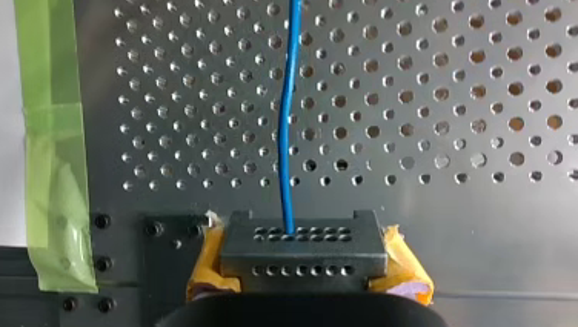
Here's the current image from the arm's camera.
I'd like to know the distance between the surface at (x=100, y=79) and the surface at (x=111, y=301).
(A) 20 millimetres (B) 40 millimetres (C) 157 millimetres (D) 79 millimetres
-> (C)
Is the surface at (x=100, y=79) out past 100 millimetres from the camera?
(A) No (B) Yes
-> (B)
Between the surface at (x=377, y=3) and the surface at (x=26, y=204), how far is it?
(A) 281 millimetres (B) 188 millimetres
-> (A)
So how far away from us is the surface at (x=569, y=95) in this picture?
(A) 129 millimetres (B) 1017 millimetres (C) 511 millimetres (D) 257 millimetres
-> (D)
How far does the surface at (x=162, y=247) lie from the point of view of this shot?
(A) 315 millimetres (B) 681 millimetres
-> (A)
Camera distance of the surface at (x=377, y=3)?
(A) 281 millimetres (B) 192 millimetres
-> (A)
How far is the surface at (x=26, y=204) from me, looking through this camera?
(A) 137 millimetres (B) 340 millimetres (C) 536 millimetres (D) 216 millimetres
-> (B)
